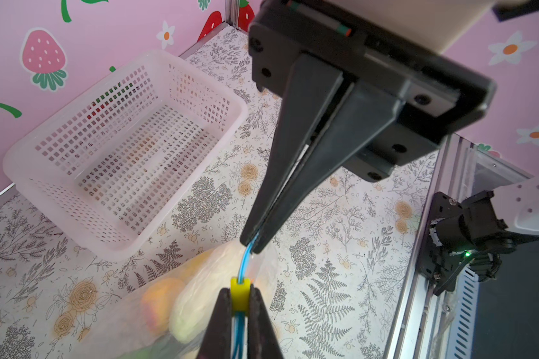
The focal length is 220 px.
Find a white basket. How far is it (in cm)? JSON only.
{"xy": [107, 165], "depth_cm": 45.6}
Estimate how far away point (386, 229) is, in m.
0.462
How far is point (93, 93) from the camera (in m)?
0.409
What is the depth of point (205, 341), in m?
0.066
